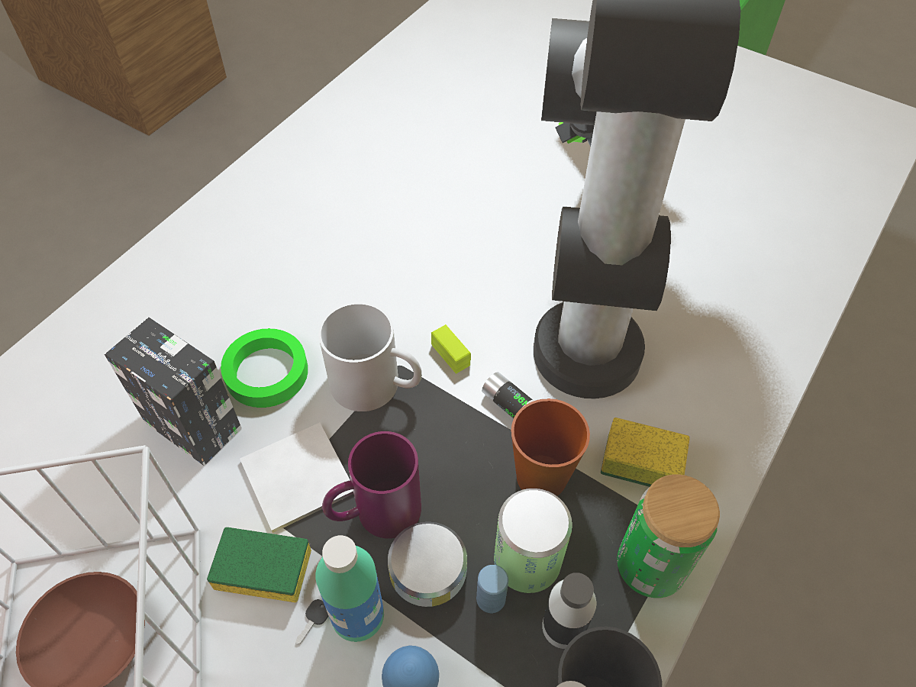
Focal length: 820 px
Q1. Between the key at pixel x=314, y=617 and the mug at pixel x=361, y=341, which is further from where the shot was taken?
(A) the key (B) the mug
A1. (B)

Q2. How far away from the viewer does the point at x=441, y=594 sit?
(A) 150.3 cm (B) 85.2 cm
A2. (B)

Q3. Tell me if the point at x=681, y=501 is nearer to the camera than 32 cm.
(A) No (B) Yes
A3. (A)

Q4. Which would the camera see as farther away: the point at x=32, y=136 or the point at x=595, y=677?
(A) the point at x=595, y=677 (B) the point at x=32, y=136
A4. (B)

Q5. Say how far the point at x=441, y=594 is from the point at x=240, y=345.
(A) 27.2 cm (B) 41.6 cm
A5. (B)

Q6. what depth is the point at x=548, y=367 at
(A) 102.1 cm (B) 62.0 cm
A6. (A)

